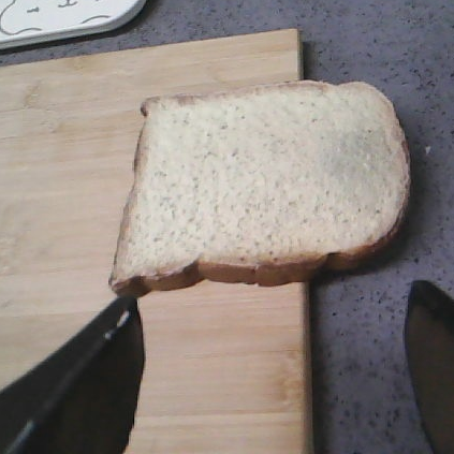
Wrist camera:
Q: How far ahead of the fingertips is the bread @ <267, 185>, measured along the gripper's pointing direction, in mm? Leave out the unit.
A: 139
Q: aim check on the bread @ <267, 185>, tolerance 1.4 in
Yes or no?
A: Yes
